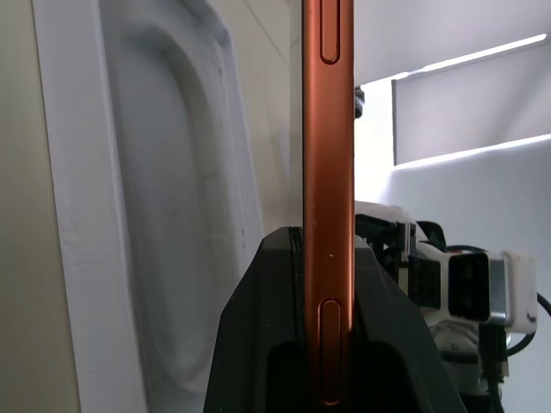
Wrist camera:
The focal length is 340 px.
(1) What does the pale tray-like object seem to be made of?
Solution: Molded white plastic
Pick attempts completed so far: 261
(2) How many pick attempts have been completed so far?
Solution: 261 pick attempts
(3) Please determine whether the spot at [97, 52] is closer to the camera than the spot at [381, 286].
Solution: No.
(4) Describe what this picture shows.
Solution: A dark gripper holds a thin orange-red device seen edge-on, with a pale molded tray on one side and white and black robotic equipment on the other.
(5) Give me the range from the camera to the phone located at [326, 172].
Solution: 6.1 cm.
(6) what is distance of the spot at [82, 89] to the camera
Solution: 9.7 cm.
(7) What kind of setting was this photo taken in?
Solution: It is an indoor space with pale walls, bright strips of light and some robotic equipment.
